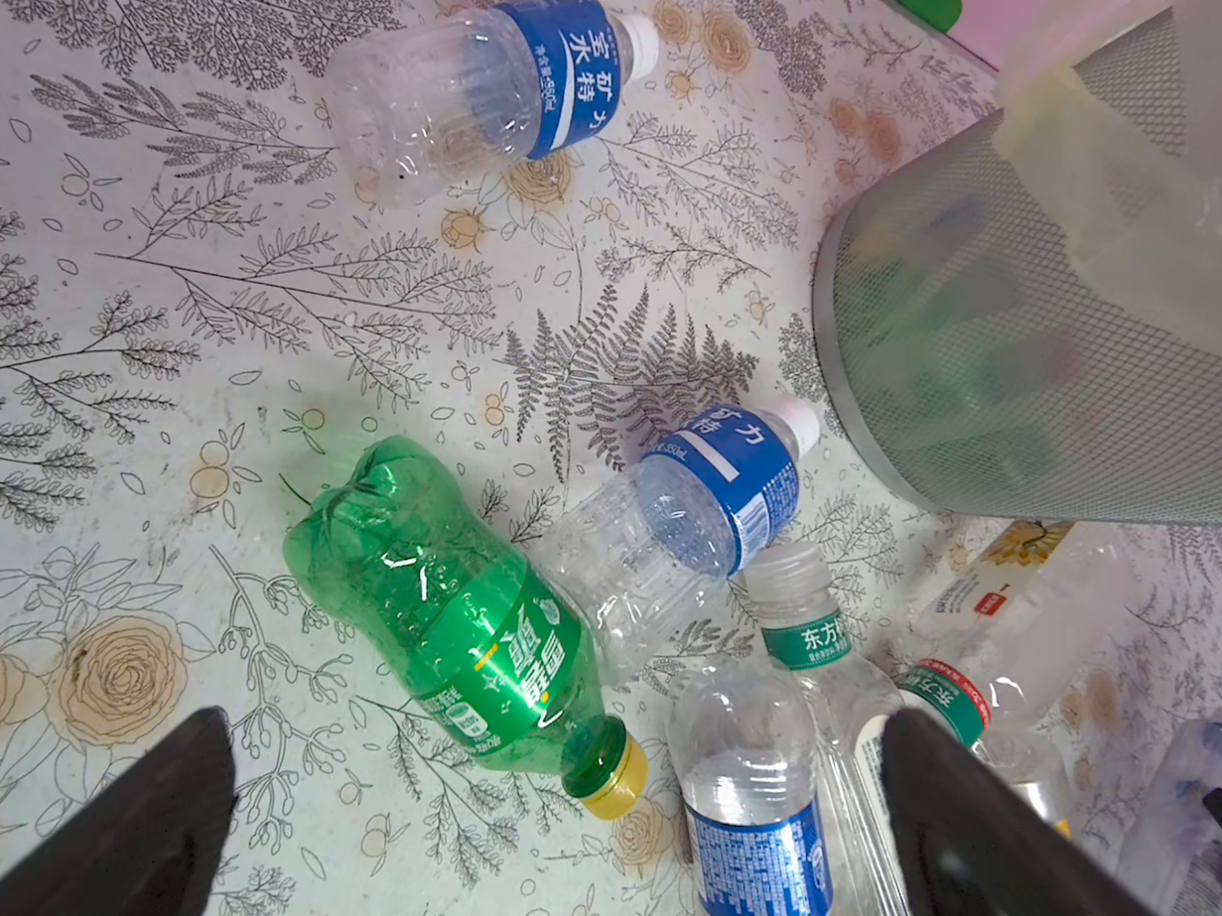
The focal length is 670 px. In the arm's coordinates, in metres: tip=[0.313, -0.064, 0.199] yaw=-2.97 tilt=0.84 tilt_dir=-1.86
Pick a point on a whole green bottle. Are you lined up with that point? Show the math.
Whole green bottle: at (395, 560)
Going straight down, the gripper lands at: (336, 629)
Gap right in the picture: about 0.007 m
Gap up in the picture: about 0.024 m
Picture right, in the arm's axes = (cos(yaw), sin(yaw)) = (cos(-2.97), sin(-2.97)) = (-0.985, -0.171)
Picture up, in the arm's axes = (-sin(yaw), cos(yaw)) = (0.171, -0.985)
Move = gap right * picture right + gap up * picture up = 0.007 * (-0.985, -0.171) + 0.024 * (0.171, -0.985) = (-0.003, -0.025) m
New position = tip + move = (0.313, -0.064) + (-0.003, -0.025) = (0.310, -0.089) m
Length of the move = sqrt((-0.003)^2 + (-0.025)^2) = 0.025 m
Lined up (within 0.02 m)? 0.025 >= 0.02, so no
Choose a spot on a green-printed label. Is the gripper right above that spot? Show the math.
Green-printed label: at (805, 646)
Going straight down, the gripper lands at: (336, 629)
Gap right in the picture: about 0.209 m
Gap up in the picture: about -0.016 m
Picture right, in the arm's axes = (cos(yaw), sin(yaw)) = (cos(-2.97), sin(-2.97)) = (-0.985, -0.171)
Picture up, in the arm's axes = (-sin(yaw), cos(yaw)) = (0.171, -0.985)
Move = gap right * picture right + gap up * picture up = 0.209 * (-0.985, -0.171) + (-0.016) * (0.171, -0.985) = (-0.209, -0.020) m
New position = tip + move = (0.313, -0.064) + (-0.209, -0.020) = (0.104, -0.084) m
Length of the move = sqrt((-0.209)^2 + (-0.020)^2) = 0.210 m
Lined up (within 0.02 m)? 0.210 >= 0.02, so no
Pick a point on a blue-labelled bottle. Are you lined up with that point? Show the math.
Blue-labelled bottle: at (462, 96)
Going straight down, the gripper lands at: (336, 629)
Gap right in the picture: about 0.021 m
Gap up in the picture: about 0.185 m
Picture right, in the arm's axes = (cos(yaw), sin(yaw)) = (cos(-2.97), sin(-2.97)) = (-0.985, -0.171)
Picture up, in the arm's axes = (-sin(yaw), cos(yaw)) = (0.171, -0.985)
Move = gap right * picture right + gap up * picture up = 0.021 * (-0.985, -0.171) + 0.185 * (0.171, -0.985) = (0.011, -0.186) m
New position = tip + move = (0.313, -0.064) + (0.011, -0.186) = (0.324, -0.250) m
Length of the move = sqrt(0.011^2 + (-0.186)^2) = 0.186 m
Lined up (within 0.02 m)? 0.186 >= 0.02, so no
